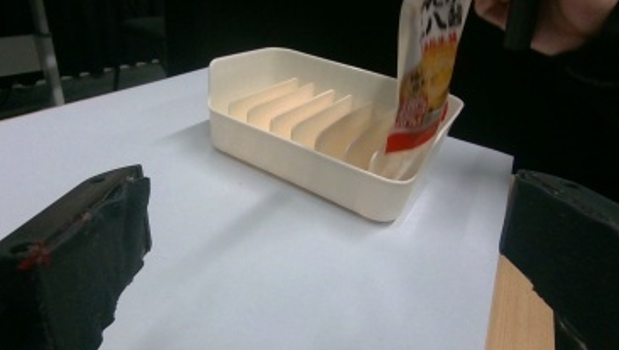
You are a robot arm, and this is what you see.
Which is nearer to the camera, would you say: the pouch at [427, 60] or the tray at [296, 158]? pouch
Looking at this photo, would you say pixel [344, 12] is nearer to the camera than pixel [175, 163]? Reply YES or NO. NO.
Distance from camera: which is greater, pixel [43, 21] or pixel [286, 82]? pixel [43, 21]
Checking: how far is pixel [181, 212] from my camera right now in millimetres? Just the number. 303
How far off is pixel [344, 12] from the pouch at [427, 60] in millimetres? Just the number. 751
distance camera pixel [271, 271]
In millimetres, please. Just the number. 263
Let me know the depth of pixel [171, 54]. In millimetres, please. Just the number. 1456
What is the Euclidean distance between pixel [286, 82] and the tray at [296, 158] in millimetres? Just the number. 134
